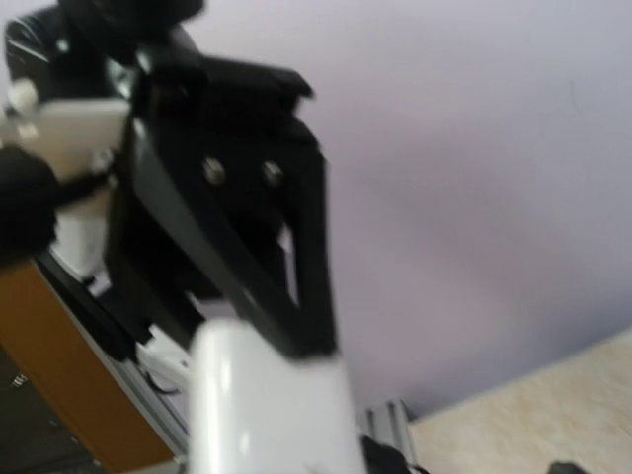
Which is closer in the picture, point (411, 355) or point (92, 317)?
point (92, 317)

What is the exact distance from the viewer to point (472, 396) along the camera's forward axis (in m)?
0.65

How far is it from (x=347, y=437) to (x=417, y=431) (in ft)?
1.69

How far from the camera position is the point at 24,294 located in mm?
1273

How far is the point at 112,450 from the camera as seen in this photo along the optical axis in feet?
4.93

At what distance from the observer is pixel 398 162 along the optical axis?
0.53 m

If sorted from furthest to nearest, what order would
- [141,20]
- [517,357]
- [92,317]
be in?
[517,357]
[92,317]
[141,20]

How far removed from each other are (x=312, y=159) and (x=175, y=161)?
0.06 m

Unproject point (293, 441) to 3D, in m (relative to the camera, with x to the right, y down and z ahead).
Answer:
(-0.004, 0.047, 0.112)

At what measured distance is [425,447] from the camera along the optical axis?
55.4cm

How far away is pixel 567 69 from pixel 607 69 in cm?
5.0

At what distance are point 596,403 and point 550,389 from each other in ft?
0.20

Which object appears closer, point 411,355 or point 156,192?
point 156,192

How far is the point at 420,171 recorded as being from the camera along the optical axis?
0.54 m

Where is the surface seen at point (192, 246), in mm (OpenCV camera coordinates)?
(-34, 3, 143)

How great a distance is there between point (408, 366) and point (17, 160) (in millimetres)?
568

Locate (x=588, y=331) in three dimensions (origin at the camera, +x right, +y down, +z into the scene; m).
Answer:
(0.363, 0.123, 0.606)

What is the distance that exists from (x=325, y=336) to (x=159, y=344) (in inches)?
11.99

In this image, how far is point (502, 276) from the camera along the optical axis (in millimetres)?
582

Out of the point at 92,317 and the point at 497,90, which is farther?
the point at 497,90

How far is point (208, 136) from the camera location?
16.3cm

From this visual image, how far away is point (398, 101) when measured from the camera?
508 mm

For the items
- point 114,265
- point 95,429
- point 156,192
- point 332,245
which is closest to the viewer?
point 156,192
